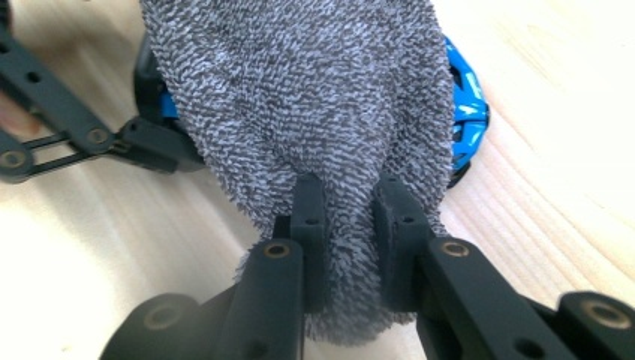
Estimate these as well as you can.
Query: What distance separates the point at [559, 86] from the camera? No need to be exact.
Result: 168 millimetres.
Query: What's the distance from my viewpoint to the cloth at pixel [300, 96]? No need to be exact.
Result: 102 millimetres.
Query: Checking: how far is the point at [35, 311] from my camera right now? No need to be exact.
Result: 134 millimetres.
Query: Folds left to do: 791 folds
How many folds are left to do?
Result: 791 folds
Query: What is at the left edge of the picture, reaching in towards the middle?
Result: It is a black jointed mechanical arm that looks like part of another gripper.
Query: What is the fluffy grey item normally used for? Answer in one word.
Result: Cleaning
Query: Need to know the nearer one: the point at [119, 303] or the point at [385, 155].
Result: The point at [385, 155].
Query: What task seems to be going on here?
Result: A gripper is handling a grey cloth draped over a blue and black object.
